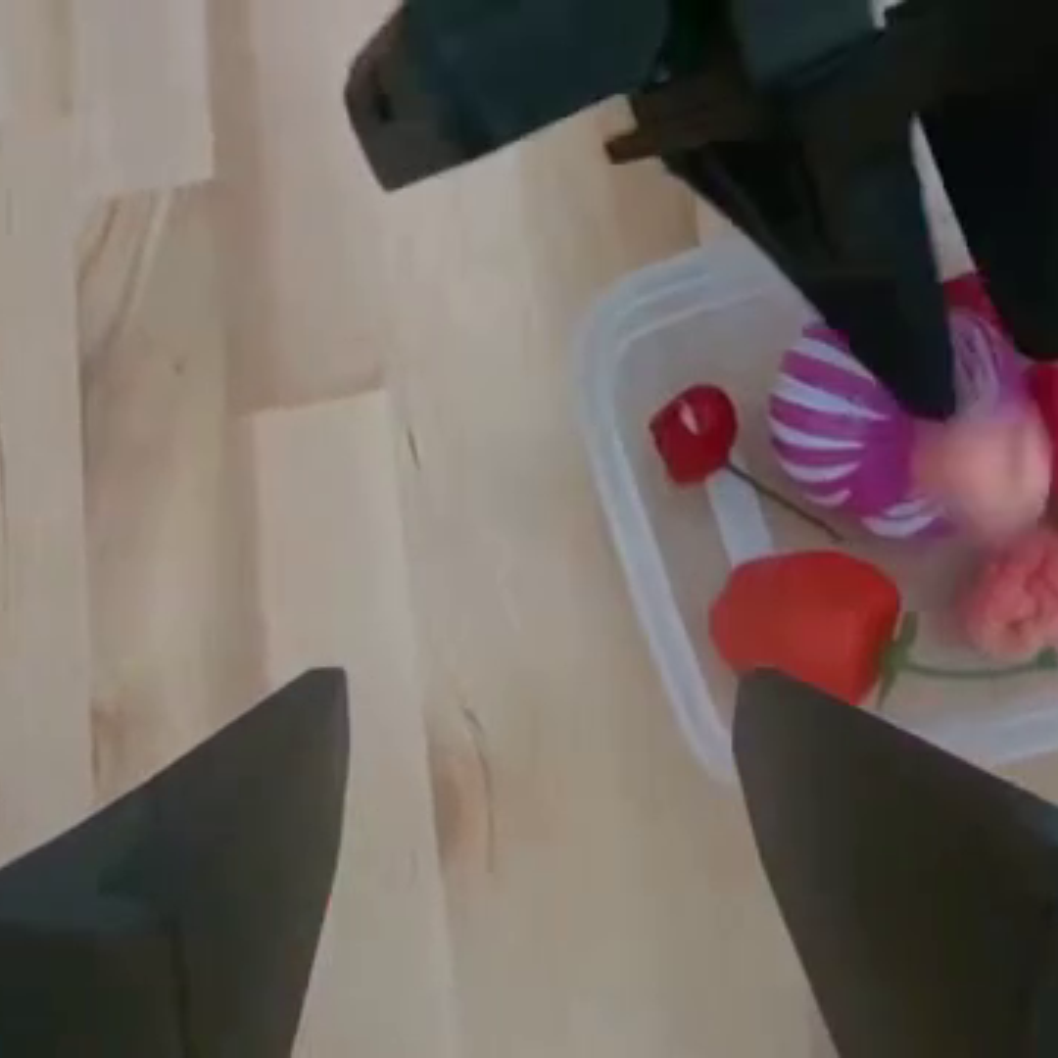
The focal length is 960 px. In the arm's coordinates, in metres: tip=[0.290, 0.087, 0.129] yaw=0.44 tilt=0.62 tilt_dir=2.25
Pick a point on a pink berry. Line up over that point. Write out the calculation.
Pink berry: at (980, 459)
Going straight down, the gripper lands at: (598, 739)
Offset right in the picture ≈ 0.082 m
Offset up in the picture ≈ 0.055 m
Picture right, in the arm's axes = (cos(yaw), sin(yaw)) = (cos(0.44), sin(0.44)) = (0.905, 0.426)
Picture up, in the arm's axes = (-sin(yaw), cos(yaw)) = (-0.426, 0.905)
Move = offset right * picture right + offset up * picture up = 0.082 * (0.905, 0.426) + 0.055 * (-0.426, 0.905) = (0.051, 0.085) m
Target = tip + move = (0.290, 0.087) + (0.051, 0.085) = (0.341, 0.172) m
Distance to move = sqrt(0.051^2 + 0.085^2) = 0.099 m
Lined up already (within 0.02 m)? 0.099 >= 0.02, so no
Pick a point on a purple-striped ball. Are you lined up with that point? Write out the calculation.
Purple-striped ball: at (844, 430)
Going straight down, the gripper lands at: (598, 739)
Offset right in the picture ≈ 0.057 m
Offset up in the picture ≈ 0.066 m
Picture right, in the arm's axes = (cos(yaw), sin(yaw)) = (cos(0.44), sin(0.44)) = (0.905, 0.426)
Picture up, in the arm's axes = (-sin(yaw), cos(yaw)) = (-0.426, 0.905)
Move = offset right * picture right + offset up * picture up = 0.057 * (0.905, 0.426) + 0.066 * (-0.426, 0.905) = (0.023, 0.084) m
Target = tip + move = (0.290, 0.087) + (0.023, 0.084) = (0.313, 0.171) m
Distance to move = sqrt(0.023^2 + 0.084^2) = 0.087 m
Lined up (within 0.02 m)? 0.087 >= 0.02, so no
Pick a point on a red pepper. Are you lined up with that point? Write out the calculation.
Red pepper: at (803, 624)
Going straight down, the gripper lands at: (598, 739)
Offset right in the picture ≈ 0.047 m
Offset up in the picture ≈ 0.024 m
Picture right, in the arm's axes = (cos(yaw), sin(yaw)) = (cos(0.44), sin(0.44)) = (0.905, 0.426)
Picture up, in the arm's axes = (-sin(yaw), cos(yaw)) = (-0.426, 0.905)
Move = offset right * picture right + offset up * picture up = 0.047 * (0.905, 0.426) + 0.024 * (-0.426, 0.905) = (0.032, 0.042) m
Target = tip + move = (0.290, 0.087) + (0.032, 0.042) = (0.322, 0.129) m
Distance to move = sqrt(0.032^2 + 0.042^2) = 0.053 m
Lined up (within 0.02 m)? 0.053 >= 0.02, so no
